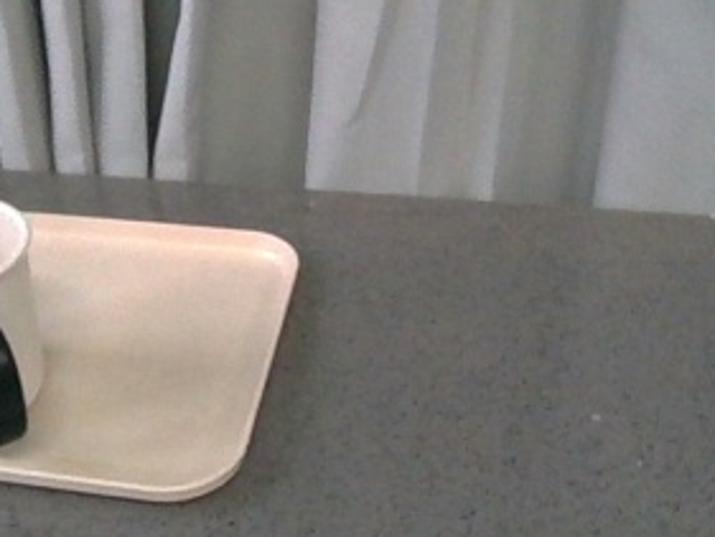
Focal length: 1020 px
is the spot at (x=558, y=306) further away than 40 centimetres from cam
yes
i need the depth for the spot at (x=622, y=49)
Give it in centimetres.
62.1 centimetres
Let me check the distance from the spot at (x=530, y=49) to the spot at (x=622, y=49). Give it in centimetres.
5.4 centimetres
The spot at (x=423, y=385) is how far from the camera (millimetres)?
515 millimetres
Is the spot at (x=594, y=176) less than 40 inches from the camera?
yes
